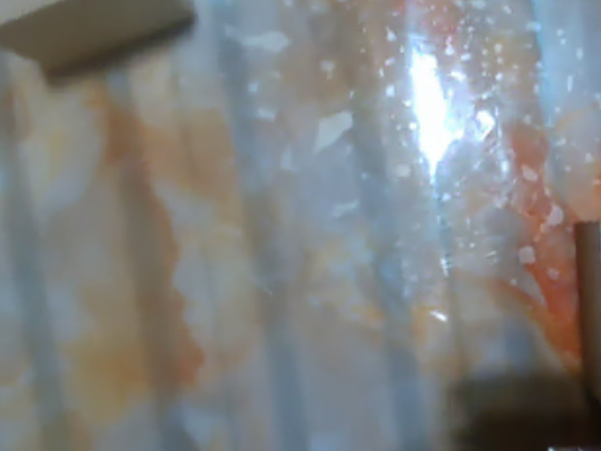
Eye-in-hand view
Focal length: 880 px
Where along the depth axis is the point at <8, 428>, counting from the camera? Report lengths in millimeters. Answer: 356 millimeters
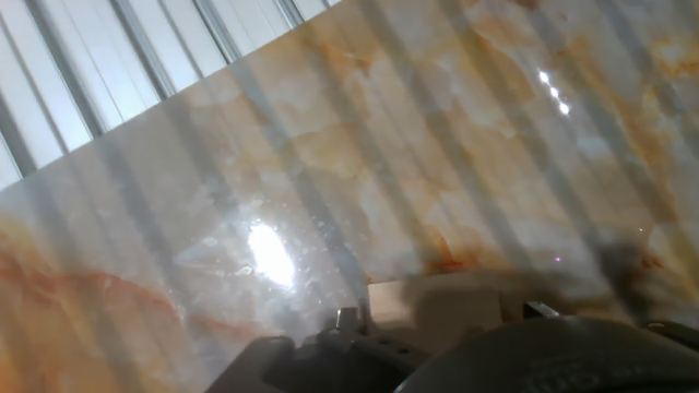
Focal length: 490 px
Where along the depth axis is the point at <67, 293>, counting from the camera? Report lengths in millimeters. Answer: 279 millimeters
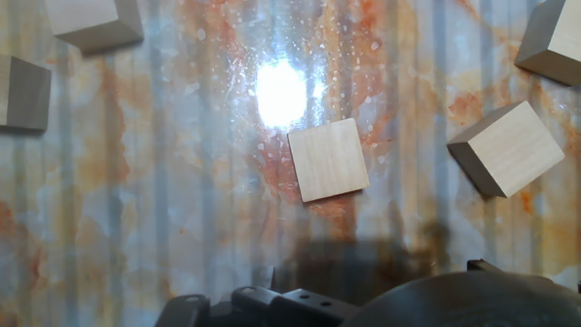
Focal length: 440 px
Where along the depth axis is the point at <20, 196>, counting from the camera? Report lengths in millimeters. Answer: 430 millimeters
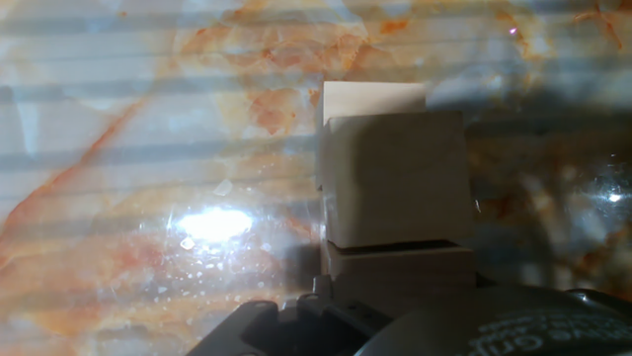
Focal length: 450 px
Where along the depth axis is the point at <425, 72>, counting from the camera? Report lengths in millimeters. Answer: 324 millimeters
